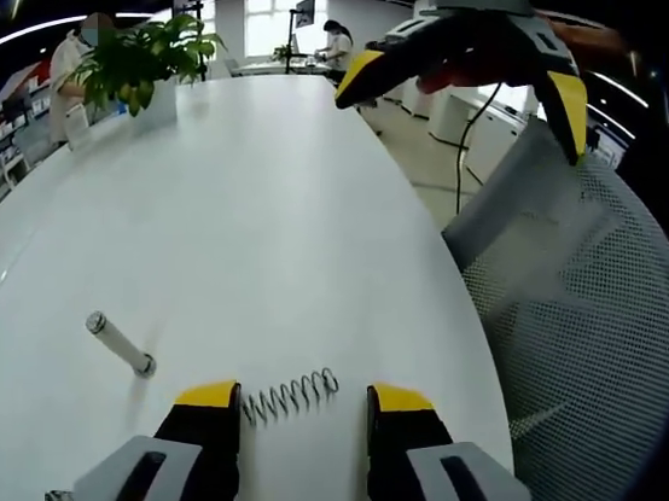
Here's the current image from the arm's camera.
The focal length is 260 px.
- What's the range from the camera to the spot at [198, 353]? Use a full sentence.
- The spot at [198, 353] has a depth from the camera of 5.2 inches.
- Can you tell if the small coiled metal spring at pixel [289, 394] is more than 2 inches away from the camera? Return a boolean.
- true
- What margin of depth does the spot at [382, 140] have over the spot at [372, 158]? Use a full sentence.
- The difference in camera distance, the spot at [382, 140] minus the spot at [372, 158], is 95.8 inches.
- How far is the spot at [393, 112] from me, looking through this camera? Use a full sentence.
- The distance between the lens and the spot at [393, 112] is 163.6 inches.
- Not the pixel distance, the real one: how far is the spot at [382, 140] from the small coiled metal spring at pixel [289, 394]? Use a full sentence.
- The straight-line distance between the spot at [382, 140] and the small coiled metal spring at pixel [289, 394] is 120.7 inches.
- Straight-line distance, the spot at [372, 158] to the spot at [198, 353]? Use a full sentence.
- The real-world distance between the spot at [372, 158] and the spot at [198, 353] is approximately 13.2 inches.
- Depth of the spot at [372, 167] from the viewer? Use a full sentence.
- Relative to the camera, the spot at [372, 167] sits at a depth of 13.4 inches.
